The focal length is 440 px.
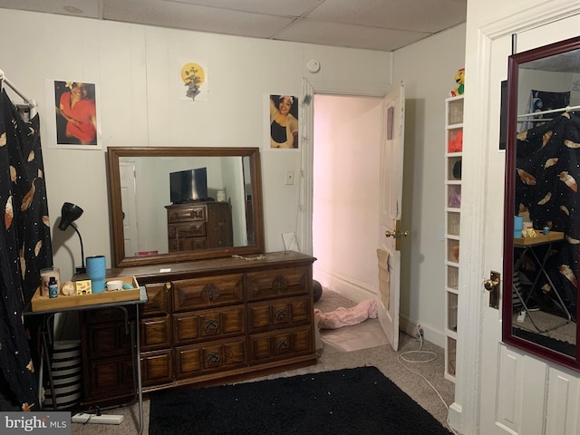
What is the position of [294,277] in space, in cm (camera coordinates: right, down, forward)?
(4, 43, 311)

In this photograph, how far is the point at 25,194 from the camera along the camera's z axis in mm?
2244

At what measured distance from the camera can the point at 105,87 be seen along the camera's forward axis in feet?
9.75

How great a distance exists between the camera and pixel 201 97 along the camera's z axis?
3.22 metres

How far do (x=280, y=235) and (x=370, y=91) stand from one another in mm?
1444

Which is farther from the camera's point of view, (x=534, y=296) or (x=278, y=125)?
(x=278, y=125)

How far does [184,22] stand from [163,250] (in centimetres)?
157

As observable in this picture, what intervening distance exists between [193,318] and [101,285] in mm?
632

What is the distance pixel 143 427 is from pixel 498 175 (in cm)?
226

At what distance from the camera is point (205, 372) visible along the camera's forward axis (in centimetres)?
286

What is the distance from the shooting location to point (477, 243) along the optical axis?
2145 millimetres

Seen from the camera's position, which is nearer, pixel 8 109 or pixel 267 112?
pixel 8 109

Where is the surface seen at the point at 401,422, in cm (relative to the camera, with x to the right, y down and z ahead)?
(61, 114, 244)

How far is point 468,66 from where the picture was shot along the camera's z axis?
2150 millimetres

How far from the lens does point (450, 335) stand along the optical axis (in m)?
2.86

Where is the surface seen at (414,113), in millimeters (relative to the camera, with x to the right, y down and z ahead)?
(1035, -862, 3656)

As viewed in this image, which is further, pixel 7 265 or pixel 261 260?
pixel 261 260

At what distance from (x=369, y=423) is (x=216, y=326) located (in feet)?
3.63

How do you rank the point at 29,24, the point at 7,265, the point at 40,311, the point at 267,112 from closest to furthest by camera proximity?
the point at 7,265
the point at 40,311
the point at 29,24
the point at 267,112

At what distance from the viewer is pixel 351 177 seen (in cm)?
466

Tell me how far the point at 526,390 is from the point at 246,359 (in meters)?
1.69

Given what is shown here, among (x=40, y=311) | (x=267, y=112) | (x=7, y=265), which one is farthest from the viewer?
(x=267, y=112)

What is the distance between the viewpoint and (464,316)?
7.38 ft
